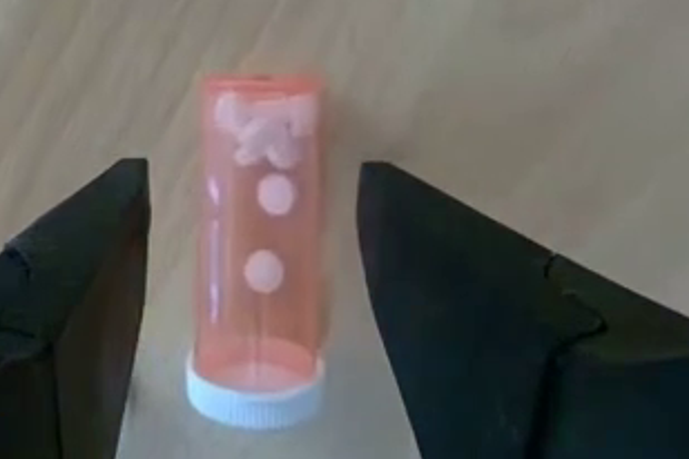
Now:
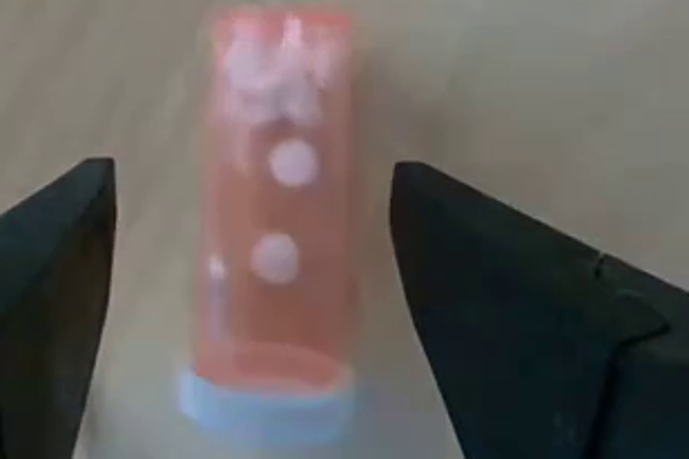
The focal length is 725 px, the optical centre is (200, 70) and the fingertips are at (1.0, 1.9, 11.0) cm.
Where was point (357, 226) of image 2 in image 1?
[330, 240]
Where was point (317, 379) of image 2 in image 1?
[298, 376]
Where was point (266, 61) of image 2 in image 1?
[249, 115]
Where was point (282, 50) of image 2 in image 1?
[262, 106]
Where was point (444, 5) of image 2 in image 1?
[402, 51]
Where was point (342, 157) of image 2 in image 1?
[315, 185]
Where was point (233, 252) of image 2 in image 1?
[227, 268]
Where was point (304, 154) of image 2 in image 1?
[284, 188]
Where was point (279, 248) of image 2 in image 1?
[265, 263]
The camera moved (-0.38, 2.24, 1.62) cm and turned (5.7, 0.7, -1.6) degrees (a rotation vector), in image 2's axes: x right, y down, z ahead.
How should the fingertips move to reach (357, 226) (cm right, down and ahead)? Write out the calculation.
Same point in image 1: (330, 240)
Lens distortion: small
Without the rotation = (330, 240) rotated by (-5.7, -0.7, 1.6) degrees = (319, 321)
Shift in y = 321 - 226 = 95 px
Pixels from centre = 321 - 70 = 251 px
Depth = (focal length · move down - pixels from centre · move ahead) / shift = (725 · 2.24 - 251 · 1.62) / 95 = (1624 - 406.62) / 95 = 1217.38 / 95 = 12.8 cm
Right of the camera = (x - centre x) · depth / focal length = (357 - 200) · 12.8 / 725 = 2.8 cm
Down from the camera = (y - centre y) · depth / focal length = (226 - 70) · 12.8 / 725 = 2.8 cm
Offset = (right, down, depth) - fingertips = (2.8, 2.8, 12.8) - (1.0, 1.9, 11.0) = (1.8, 0.9, 1.8) cm
Between the fingers? maybe
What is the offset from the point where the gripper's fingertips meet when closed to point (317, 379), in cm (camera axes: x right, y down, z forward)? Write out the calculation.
Same point in image 1: (298, 376)
Lens distortion: small
Without the rotation = (298, 376) rotated by (-5.7, -0.7, 1.6) degrees = (284, 467)
Shift in y = 467 - 379 = 88 px
Pixels from centre = 467 - 70 = 397 px
Depth = (focal length · move down - pixels from centre · move ahead) / shift = (725 · 2.24 - 397 · 1.62) / 88 = (1624 - 643.14) / 88 = 980.86 / 88 = 11.1 cm
Right of the camera = (x - centre x) · depth / focal length = (317 - 200) · 11.1 / 725 = 1.8 cm
Down from the camera = (y - centre y) · depth / focal length = (379 - 70) · 11.1 / 725 = 4.7 cm
Offset = (right, down, depth) - fingertips = (1.8, 4.7, 11.1) - (1.0, 1.9, 11.0) = (0.8, 2.8, 0.1) cm
Between the fingers? no
